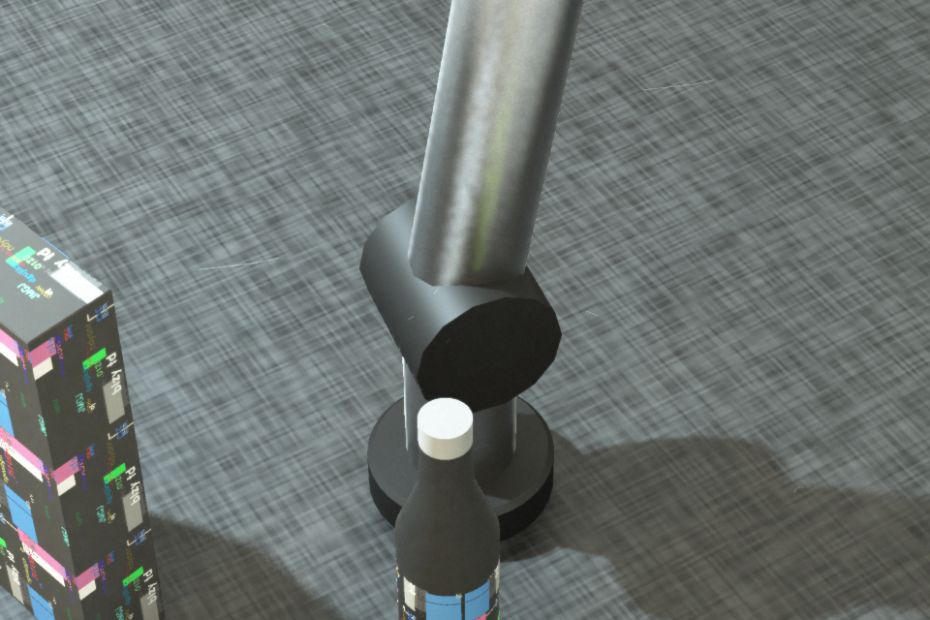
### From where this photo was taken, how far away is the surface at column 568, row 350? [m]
1.58

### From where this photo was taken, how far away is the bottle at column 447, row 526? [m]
1.25

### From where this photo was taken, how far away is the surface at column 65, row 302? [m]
1.20

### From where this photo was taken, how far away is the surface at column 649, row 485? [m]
1.49

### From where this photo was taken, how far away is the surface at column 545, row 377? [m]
1.56

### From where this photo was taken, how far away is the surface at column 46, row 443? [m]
1.24

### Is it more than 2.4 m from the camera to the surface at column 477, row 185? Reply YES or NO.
NO

